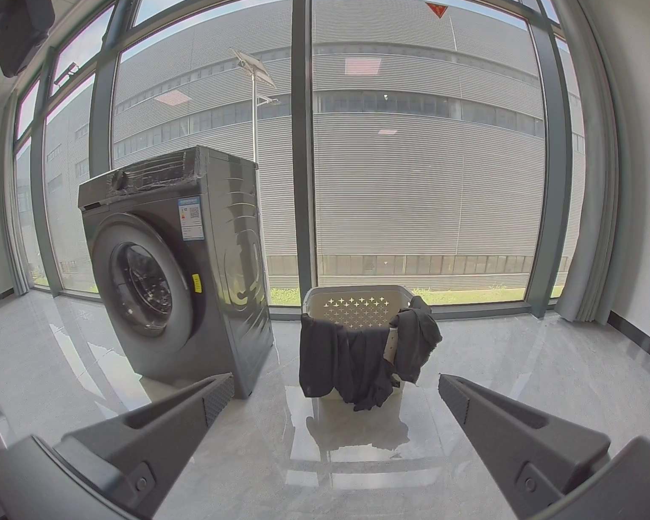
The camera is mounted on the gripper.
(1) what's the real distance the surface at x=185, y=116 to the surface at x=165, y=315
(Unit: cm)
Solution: 112.2 cm.
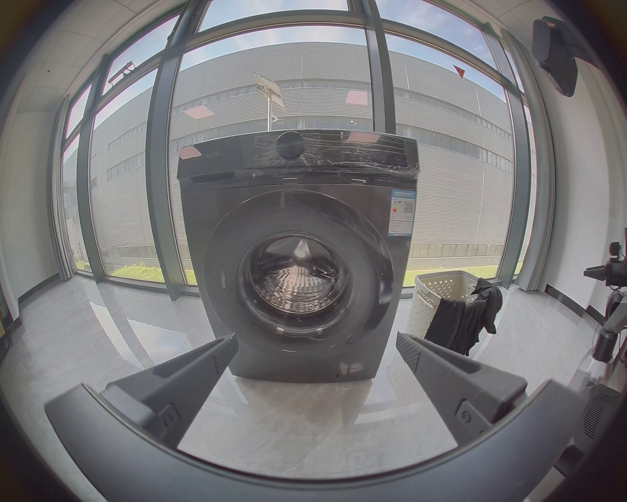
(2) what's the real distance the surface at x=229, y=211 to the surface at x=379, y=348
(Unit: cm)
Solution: 61.2 cm.
